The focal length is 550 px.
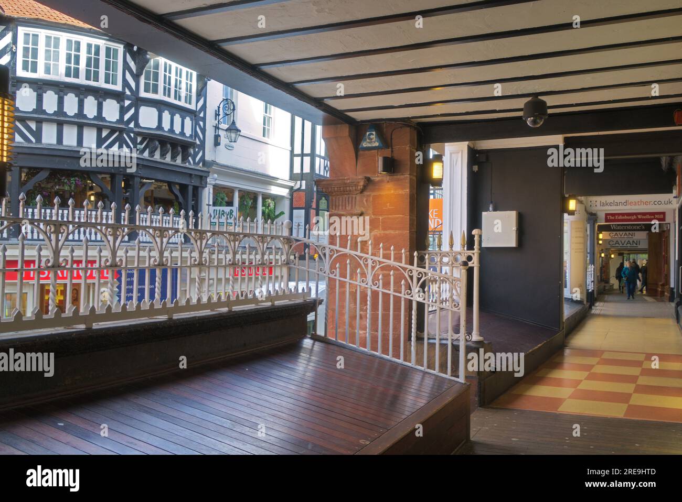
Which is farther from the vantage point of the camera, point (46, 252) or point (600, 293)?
point (600, 293)

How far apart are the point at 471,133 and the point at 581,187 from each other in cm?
713

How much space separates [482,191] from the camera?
1018 cm

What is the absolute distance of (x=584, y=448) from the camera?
430 cm

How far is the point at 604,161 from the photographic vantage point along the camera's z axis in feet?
42.2

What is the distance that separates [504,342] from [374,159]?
3.05 metres

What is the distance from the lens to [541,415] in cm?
539

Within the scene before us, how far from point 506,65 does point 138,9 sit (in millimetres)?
3241

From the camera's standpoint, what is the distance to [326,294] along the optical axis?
6.75 meters

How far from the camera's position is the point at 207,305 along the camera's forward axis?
432 centimetres

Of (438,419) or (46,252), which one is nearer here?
(438,419)

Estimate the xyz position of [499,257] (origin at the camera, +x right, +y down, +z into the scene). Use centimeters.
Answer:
(286, 12, 995)

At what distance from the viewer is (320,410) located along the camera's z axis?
3551mm

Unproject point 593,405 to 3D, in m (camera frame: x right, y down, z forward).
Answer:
(2.64, 1.61, 5.75)

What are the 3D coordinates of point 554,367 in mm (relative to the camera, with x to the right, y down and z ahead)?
(3003, 1644, 7754)

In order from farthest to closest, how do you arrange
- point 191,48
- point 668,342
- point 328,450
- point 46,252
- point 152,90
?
point 152,90 → point 46,252 → point 668,342 → point 191,48 → point 328,450

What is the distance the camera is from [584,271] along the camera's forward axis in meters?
16.0

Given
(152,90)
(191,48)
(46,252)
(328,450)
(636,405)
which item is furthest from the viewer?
(152,90)

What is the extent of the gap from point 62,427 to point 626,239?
29080mm

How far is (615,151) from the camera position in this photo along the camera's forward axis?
8688 millimetres

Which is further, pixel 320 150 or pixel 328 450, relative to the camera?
pixel 320 150

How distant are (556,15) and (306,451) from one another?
3.56 meters

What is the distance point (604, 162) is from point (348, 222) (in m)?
8.39
